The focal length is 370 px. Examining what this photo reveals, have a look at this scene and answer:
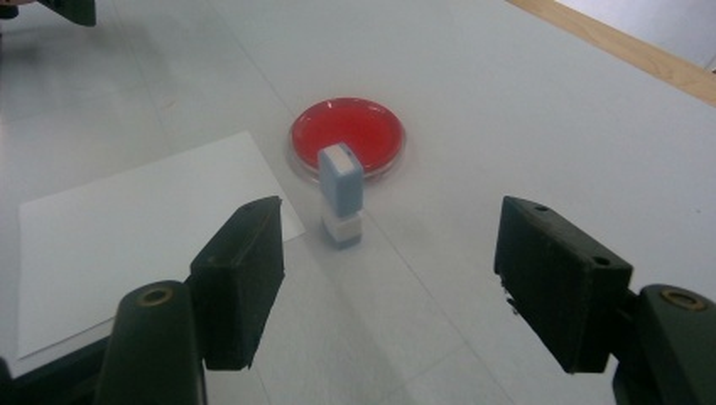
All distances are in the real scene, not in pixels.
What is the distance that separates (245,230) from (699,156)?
327 mm

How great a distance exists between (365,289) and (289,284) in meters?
0.04

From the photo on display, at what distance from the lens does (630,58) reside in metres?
0.38

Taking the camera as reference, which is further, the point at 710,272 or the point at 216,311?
the point at 710,272

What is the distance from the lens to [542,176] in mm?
247

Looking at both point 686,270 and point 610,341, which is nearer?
point 610,341

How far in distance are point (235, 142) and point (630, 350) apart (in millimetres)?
253

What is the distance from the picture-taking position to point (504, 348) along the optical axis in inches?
6.92

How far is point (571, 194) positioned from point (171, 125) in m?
0.29

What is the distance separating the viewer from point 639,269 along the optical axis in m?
0.20

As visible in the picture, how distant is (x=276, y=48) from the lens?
34.9cm

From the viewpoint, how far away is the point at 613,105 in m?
0.30

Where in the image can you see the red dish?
[350, 137]

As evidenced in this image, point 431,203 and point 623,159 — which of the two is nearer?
point 431,203

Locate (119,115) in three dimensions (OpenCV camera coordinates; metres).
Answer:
(-0.186, -0.067, 0.284)

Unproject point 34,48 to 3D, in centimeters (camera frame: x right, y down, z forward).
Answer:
(-30.4, -14.5, 34.4)

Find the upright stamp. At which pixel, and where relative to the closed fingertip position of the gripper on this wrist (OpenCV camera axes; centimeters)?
[343,193], offset (-1.5, -1.1, 6.2)

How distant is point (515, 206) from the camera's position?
9.2 cm

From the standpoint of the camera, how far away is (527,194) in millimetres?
236
